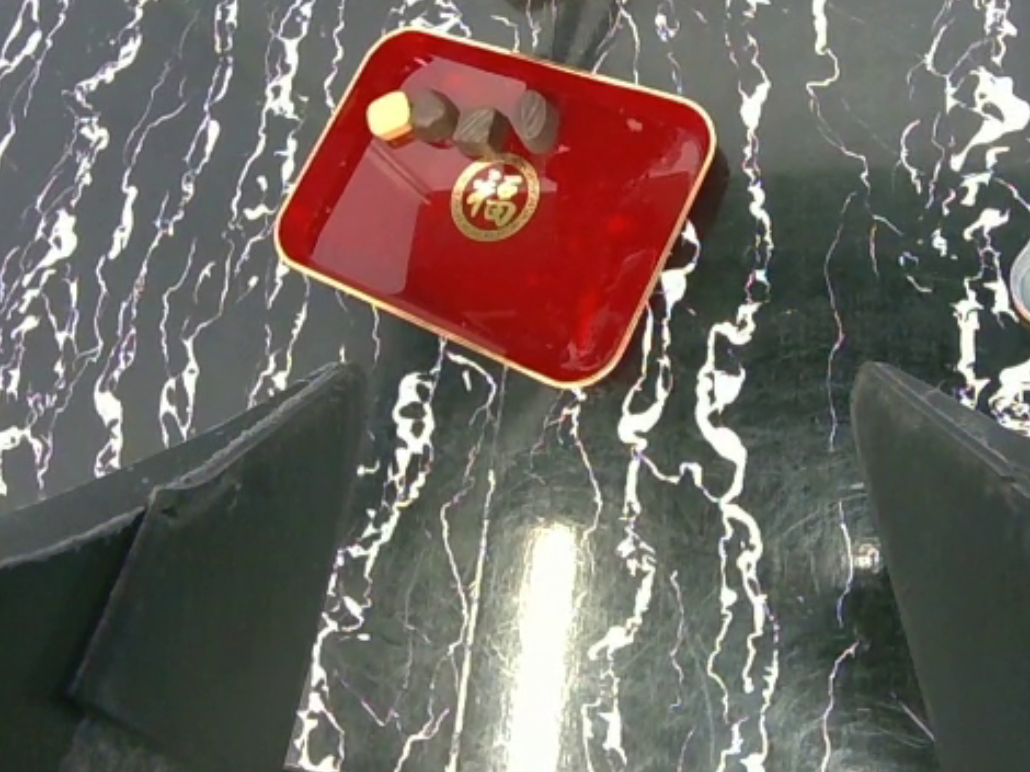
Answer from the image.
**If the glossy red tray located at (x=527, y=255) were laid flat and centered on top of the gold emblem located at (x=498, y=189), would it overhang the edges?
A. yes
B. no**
A

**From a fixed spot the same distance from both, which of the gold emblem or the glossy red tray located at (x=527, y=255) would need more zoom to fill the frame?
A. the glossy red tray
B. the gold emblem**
B

